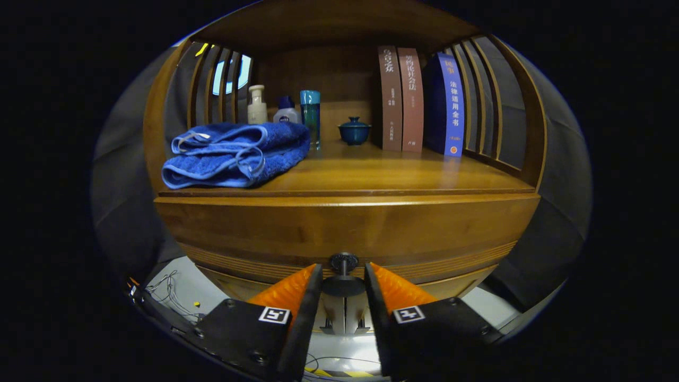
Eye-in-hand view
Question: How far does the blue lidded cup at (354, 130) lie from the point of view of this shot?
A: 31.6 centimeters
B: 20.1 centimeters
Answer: A: 31.6 centimeters

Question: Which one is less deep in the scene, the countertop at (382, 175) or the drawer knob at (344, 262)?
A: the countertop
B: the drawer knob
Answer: B: the drawer knob

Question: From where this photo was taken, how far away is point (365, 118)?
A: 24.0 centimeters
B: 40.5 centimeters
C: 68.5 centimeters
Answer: B: 40.5 centimeters

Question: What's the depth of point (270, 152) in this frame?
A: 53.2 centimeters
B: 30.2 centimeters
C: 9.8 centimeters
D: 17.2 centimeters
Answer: D: 17.2 centimeters

